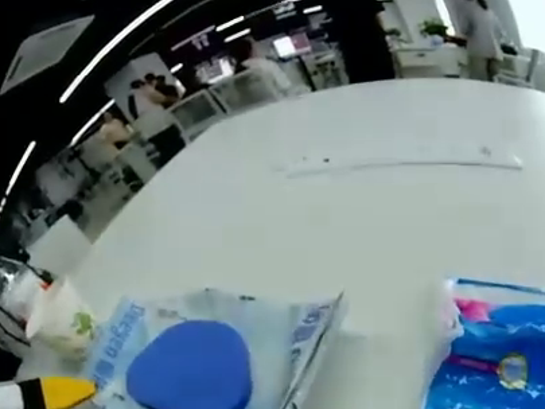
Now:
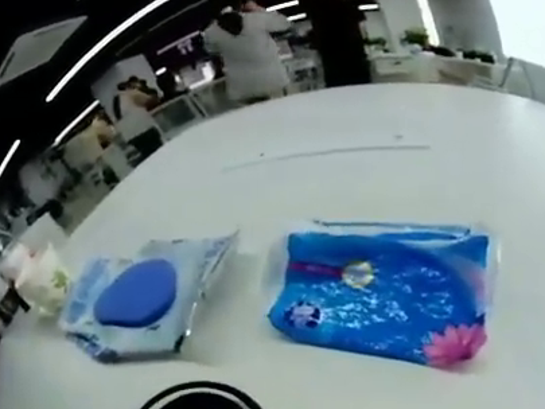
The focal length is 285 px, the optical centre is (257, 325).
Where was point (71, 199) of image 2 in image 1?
[91, 198]
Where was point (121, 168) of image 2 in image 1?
[143, 168]
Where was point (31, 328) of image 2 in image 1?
[51, 368]
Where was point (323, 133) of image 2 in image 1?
[394, 137]
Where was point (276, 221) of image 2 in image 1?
[384, 263]
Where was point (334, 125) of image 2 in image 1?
[402, 127]
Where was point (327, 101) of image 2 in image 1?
[377, 97]
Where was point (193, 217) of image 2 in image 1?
[255, 241]
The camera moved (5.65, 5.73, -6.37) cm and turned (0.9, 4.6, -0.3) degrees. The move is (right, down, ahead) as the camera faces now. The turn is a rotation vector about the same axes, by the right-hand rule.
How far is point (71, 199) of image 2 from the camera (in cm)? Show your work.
Same point in image 1: (91, 198)
Lens distortion: too large to triangulate
Depth by eye ≈ 371.7 cm
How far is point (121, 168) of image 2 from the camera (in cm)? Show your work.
Same point in image 1: (143, 168)
Lens distortion: too large to triangulate
Depth by eye ≈ 313.8 cm
